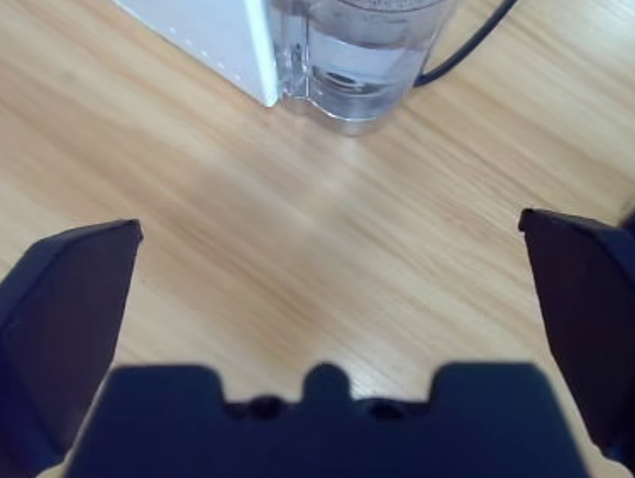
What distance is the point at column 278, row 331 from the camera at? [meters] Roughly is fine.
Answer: The depth is 0.31 m.
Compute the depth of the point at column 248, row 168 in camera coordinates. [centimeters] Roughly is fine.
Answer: The depth is 32 cm.
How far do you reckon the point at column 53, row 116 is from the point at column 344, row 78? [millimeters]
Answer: Close to 192 mm.
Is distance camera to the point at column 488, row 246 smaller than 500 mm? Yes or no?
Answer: Yes.
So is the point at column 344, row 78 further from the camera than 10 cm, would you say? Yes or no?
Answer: Yes.
